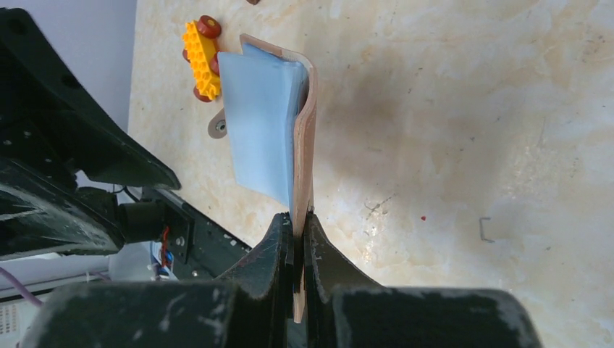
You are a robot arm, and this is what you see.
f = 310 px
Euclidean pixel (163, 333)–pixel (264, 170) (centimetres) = 17
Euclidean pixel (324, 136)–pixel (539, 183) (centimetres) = 16
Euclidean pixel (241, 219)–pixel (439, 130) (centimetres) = 24
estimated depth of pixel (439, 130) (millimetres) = 205
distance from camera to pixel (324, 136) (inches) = 11
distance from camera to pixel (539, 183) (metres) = 0.17
